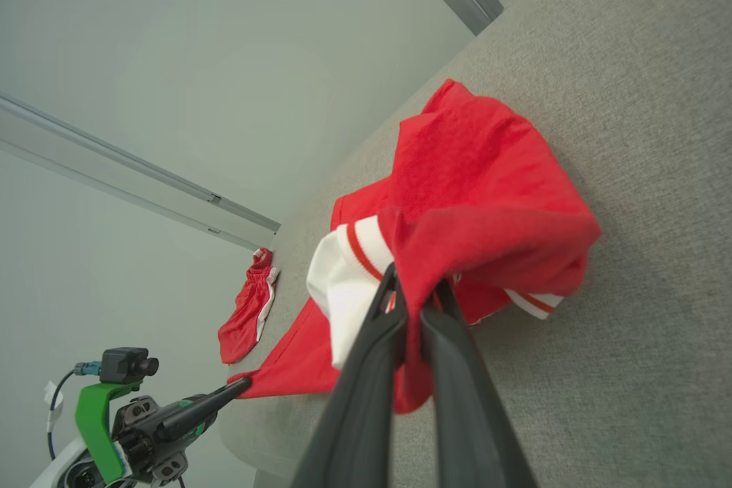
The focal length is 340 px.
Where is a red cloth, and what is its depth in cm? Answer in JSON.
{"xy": [241, 329], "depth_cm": 54.2}
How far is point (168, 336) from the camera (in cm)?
83.6
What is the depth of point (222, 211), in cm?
100.2
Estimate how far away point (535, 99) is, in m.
0.26
